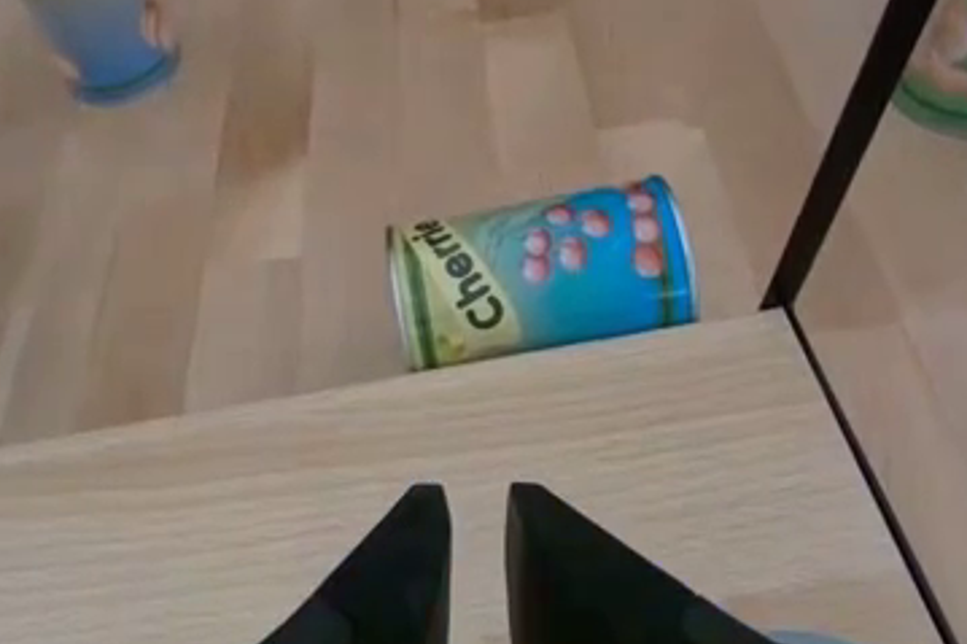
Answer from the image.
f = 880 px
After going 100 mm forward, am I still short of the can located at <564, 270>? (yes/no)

yes

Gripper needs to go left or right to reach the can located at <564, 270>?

right

